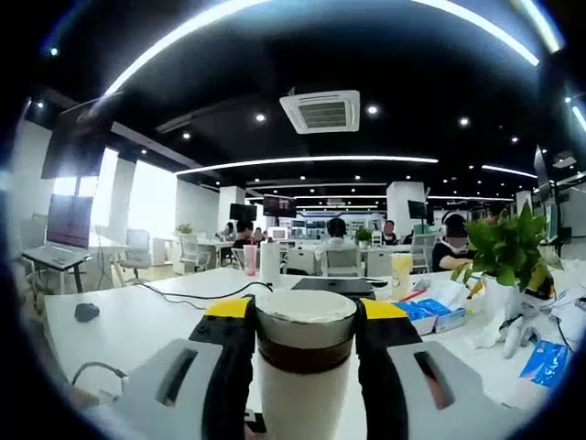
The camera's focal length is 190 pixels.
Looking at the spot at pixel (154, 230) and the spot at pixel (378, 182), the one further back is the spot at pixel (378, 182).
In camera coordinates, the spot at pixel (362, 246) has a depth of 2.8 metres.
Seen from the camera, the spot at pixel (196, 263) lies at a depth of 2.9 metres.
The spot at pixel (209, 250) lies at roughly 3.3 metres from the camera.
